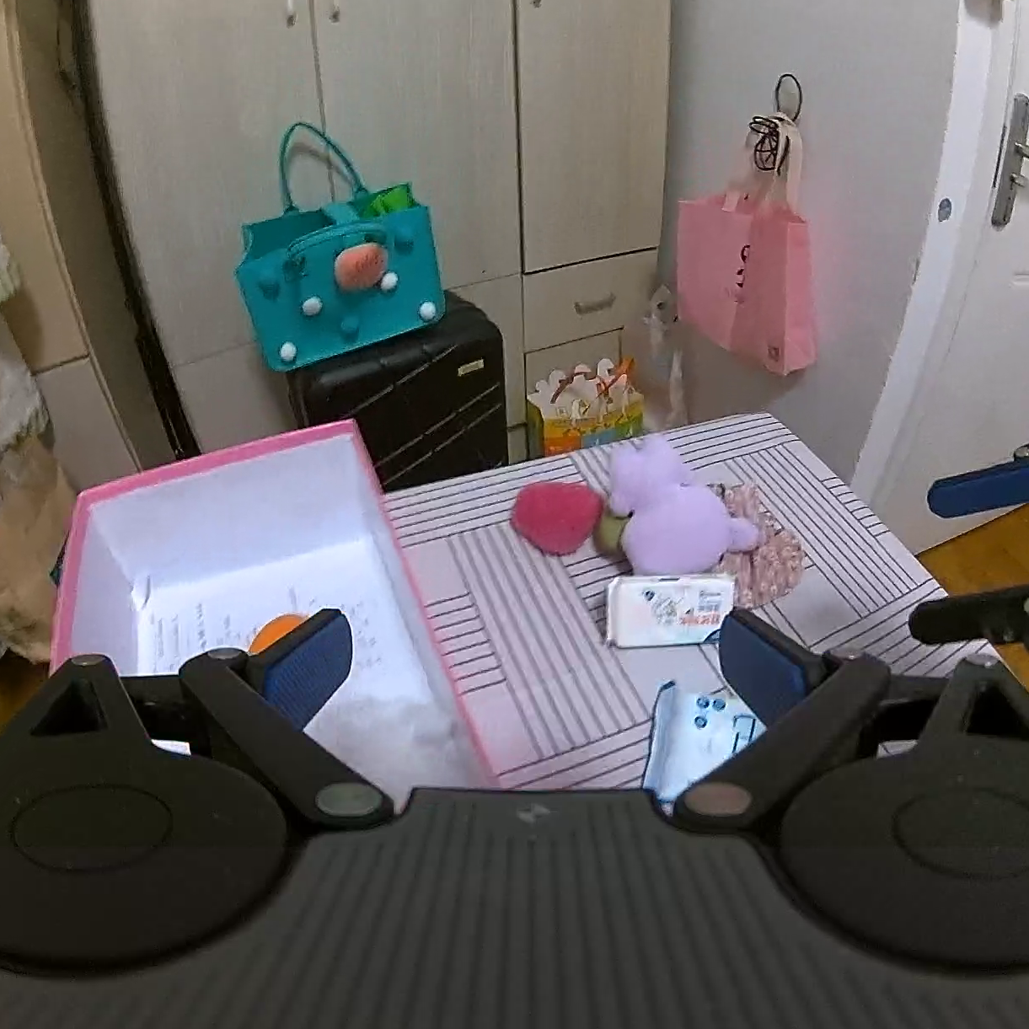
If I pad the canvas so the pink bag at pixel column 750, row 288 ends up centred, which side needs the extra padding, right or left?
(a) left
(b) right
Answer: b
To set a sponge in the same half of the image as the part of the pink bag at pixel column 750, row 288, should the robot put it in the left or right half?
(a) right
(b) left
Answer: a
